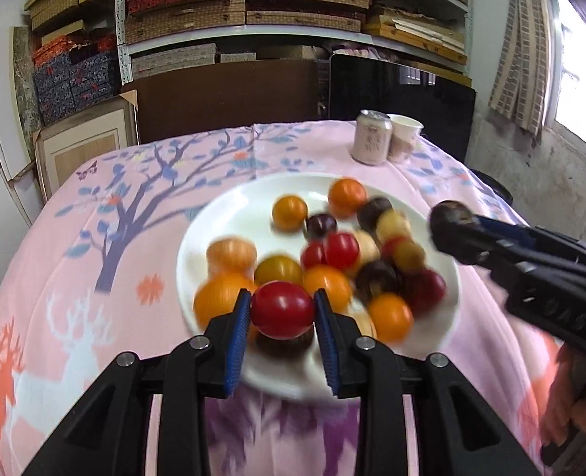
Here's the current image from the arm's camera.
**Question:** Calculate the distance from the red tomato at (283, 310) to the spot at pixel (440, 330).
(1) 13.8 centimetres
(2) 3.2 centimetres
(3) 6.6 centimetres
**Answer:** 1

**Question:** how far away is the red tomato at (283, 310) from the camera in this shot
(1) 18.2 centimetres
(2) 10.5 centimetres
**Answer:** 2

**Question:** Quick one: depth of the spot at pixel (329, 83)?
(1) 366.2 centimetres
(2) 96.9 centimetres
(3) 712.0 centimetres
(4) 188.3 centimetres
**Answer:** 2

